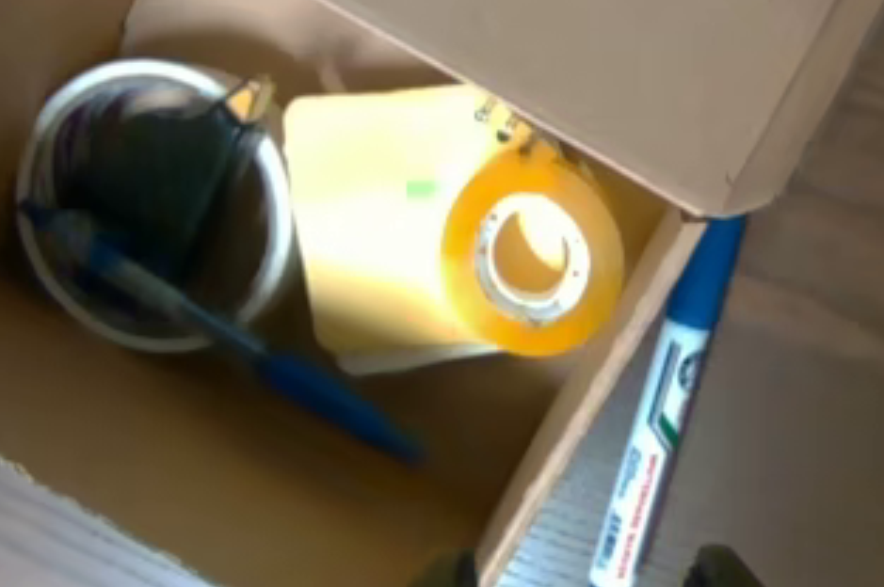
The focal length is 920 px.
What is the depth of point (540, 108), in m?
0.191
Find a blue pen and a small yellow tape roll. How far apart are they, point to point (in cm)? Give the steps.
Blue pen: at (696, 300), depth: about 28.0 cm
Small yellow tape roll: at (535, 306), depth: about 26.3 cm
Difference across the image: about 4.8 cm
Depth difference = 28.0 - 26.3 = 1.7 cm
Distance = sqrt(difference across the image^2 + depth difference^2) = sqrt(4.8^2 + 1.7^2) = 5.1 cm
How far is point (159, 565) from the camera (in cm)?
33.2
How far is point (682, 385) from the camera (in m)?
0.285
